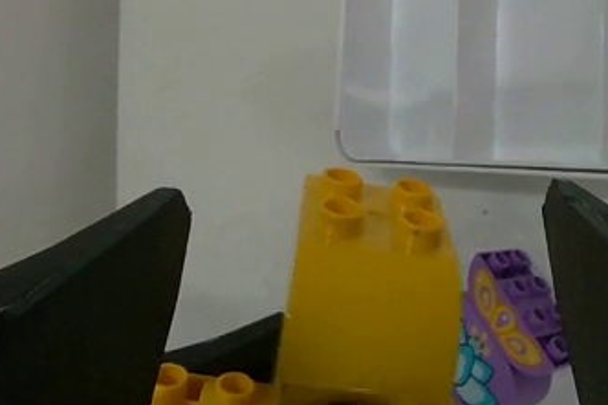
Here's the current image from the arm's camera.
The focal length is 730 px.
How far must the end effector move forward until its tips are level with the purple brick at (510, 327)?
5.3 cm.
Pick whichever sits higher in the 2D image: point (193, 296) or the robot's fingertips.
The robot's fingertips.
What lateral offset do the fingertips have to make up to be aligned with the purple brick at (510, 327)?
Right by 6.0 cm.
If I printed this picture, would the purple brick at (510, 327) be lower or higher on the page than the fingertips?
Lower.
